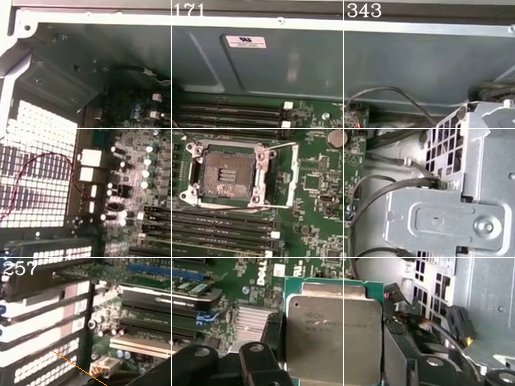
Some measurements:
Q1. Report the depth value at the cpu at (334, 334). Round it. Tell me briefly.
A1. Around 14 cm.

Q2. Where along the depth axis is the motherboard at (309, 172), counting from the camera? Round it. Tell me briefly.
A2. 36 cm.

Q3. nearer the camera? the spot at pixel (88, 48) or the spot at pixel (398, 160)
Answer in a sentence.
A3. The spot at pixel (88, 48) is closest.

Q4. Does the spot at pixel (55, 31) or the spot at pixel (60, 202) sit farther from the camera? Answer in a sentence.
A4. The spot at pixel (60, 202) is the farther one.

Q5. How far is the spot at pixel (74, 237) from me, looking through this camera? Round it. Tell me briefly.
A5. Depth: 36 cm.

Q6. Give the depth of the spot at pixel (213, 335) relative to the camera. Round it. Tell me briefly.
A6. Roughly 36 cm.

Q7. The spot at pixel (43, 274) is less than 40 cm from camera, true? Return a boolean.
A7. true

